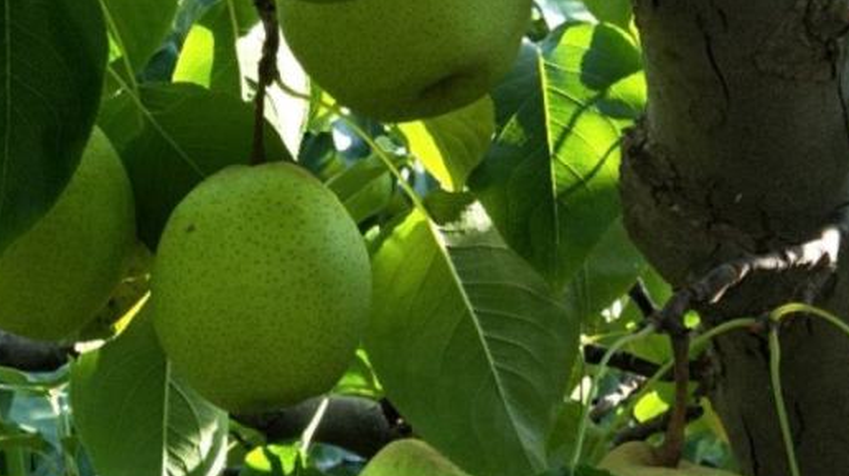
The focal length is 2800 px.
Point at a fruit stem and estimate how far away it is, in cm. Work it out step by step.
Position in the image: (680, 404)
Endpoints: (668, 468), (686, 328)
Span in pixels = sqrt((686 - 668)^2 + (468 - 328)^2) = 141 px
Physical span ≈ 4.3 cm
Distance from the camera = focal length * physical span / span in pixels = 2800 * 4.3 / 141 = 85.4 cm
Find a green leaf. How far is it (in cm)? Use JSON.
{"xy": [0, 76], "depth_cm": 76.6}
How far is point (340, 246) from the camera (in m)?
0.807
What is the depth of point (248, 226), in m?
0.787
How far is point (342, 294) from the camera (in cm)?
80.5
